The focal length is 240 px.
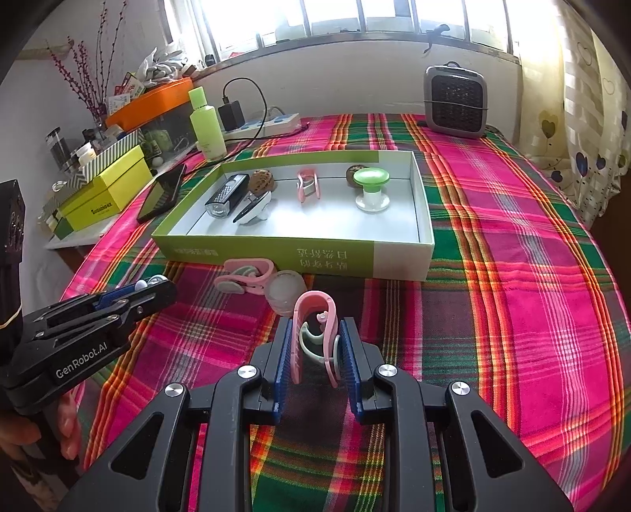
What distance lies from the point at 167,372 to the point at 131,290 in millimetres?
66

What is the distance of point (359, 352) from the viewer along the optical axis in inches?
3.48

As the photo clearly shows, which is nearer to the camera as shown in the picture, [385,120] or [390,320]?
[390,320]

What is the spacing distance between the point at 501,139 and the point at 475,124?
108 mm

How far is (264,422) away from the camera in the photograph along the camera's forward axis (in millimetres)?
66

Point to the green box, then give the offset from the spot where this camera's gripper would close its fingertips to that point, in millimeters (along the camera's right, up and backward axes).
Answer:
(300, 256), offset (-10, 42, -36)

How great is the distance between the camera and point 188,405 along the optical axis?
0.063 m

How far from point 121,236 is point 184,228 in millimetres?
175

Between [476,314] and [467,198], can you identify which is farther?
[467,198]

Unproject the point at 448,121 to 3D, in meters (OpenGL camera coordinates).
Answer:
(0.235, 0.247, -0.319)

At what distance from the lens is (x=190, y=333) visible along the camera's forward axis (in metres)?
0.161

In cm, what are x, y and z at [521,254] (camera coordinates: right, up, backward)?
(17.7, 0.8, -15.1)

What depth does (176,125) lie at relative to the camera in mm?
518

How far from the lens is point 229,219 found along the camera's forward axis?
24.7 cm

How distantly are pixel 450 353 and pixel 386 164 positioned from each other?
0.657 feet

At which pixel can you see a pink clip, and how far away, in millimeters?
(316, 327), 124 millimeters

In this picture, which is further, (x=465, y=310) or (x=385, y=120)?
(x=385, y=120)

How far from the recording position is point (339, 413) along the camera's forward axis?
0.111 m

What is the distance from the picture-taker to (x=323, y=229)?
0.690ft
